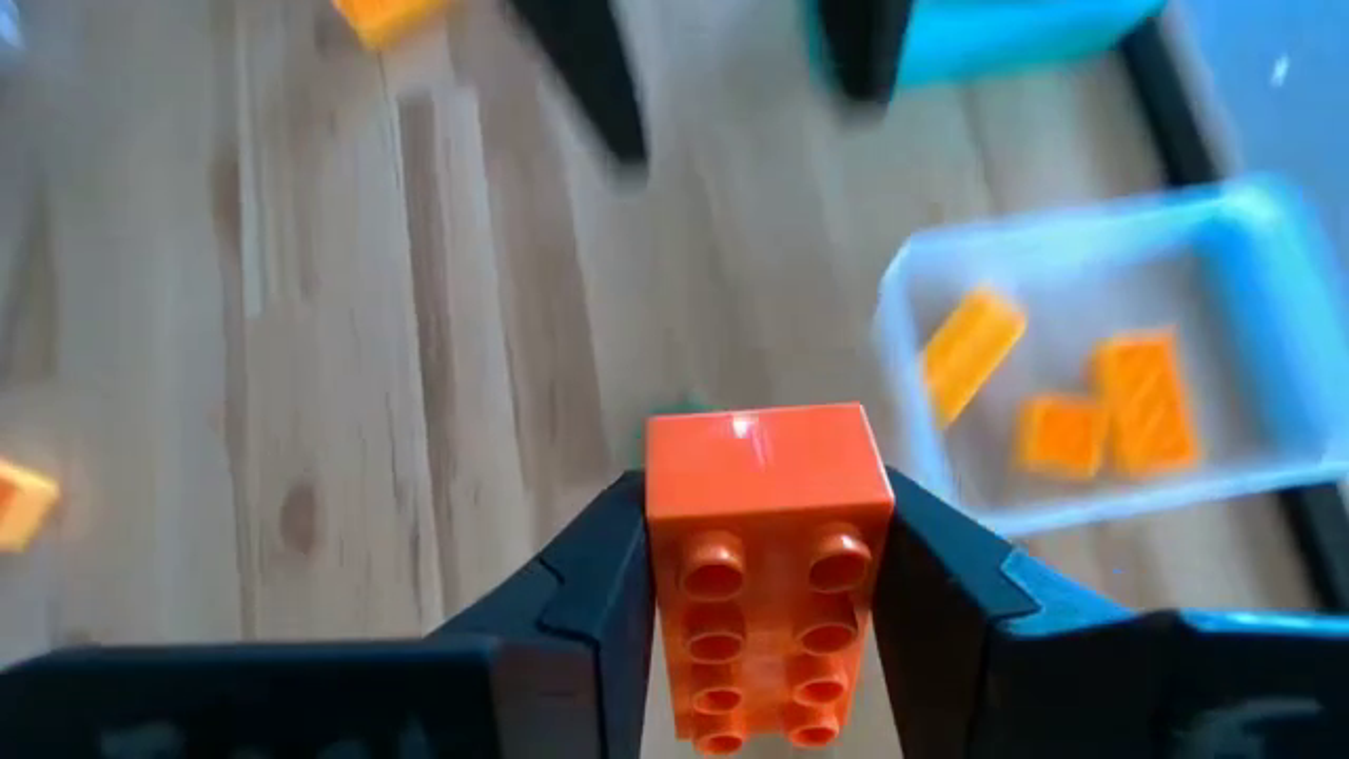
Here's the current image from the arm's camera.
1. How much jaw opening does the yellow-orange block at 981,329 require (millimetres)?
32
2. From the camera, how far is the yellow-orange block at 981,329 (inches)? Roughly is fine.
13
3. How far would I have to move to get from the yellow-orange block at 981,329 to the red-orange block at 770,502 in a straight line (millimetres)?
279
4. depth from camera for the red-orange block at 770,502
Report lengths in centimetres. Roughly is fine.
9
